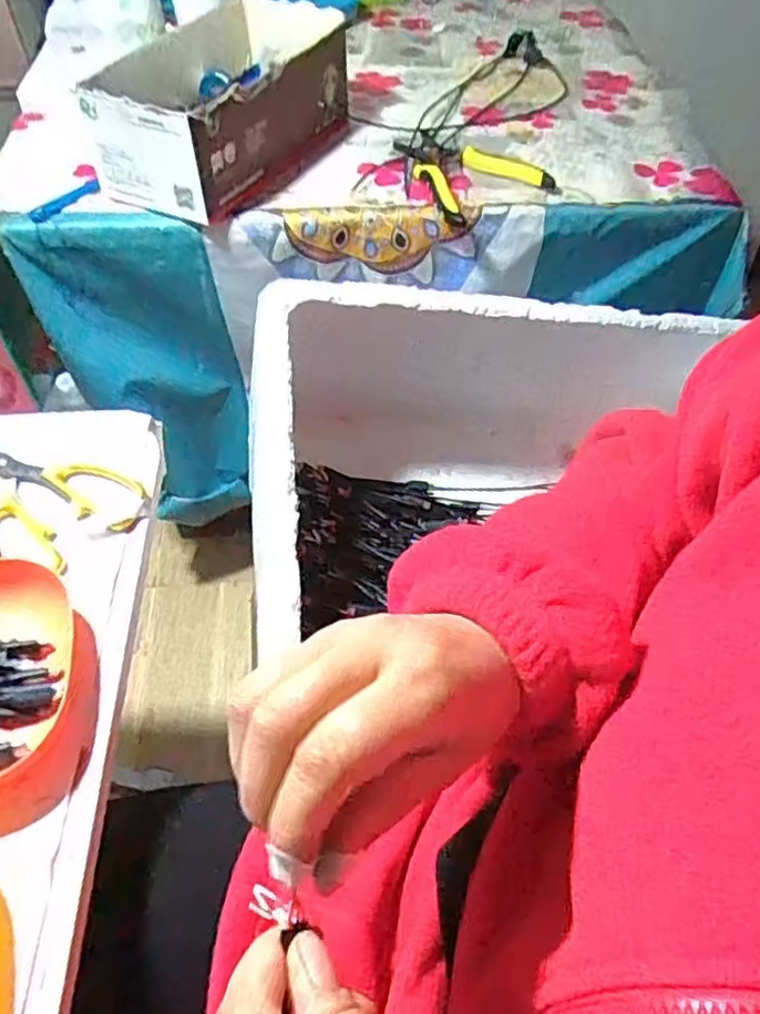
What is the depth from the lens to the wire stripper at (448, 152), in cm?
73.5
